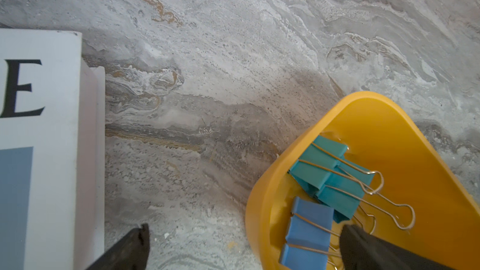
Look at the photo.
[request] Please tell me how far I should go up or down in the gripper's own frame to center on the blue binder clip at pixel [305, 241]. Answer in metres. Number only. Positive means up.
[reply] -0.065
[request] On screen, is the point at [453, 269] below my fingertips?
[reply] yes
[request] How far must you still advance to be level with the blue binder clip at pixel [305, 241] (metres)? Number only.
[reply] 0.037
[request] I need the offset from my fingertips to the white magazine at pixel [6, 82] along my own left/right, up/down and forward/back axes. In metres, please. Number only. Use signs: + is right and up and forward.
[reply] (-0.128, 0.054, 0.042)
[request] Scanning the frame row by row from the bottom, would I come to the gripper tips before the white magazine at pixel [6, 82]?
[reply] yes
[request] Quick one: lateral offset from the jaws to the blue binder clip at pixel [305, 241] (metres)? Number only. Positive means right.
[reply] 0.046
